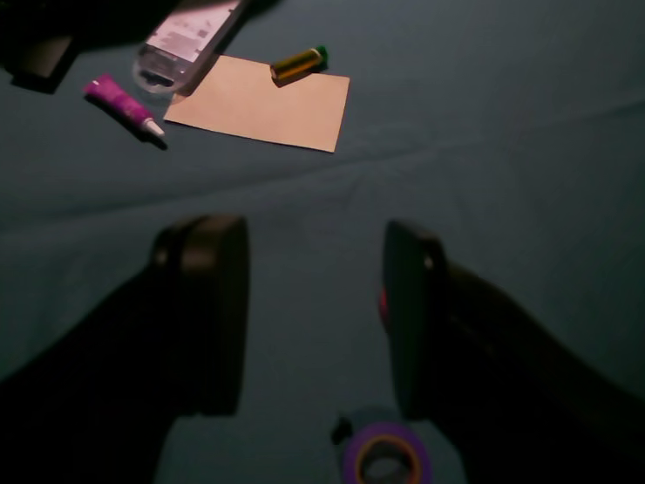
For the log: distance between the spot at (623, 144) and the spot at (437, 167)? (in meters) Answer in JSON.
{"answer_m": 0.151}

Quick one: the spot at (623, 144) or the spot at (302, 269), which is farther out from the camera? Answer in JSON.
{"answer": "spot at (623, 144)"}

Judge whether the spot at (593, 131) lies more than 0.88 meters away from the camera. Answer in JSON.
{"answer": false}

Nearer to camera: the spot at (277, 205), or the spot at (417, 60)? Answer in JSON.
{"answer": "spot at (277, 205)"}

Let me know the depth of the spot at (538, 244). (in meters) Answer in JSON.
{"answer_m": 0.341}

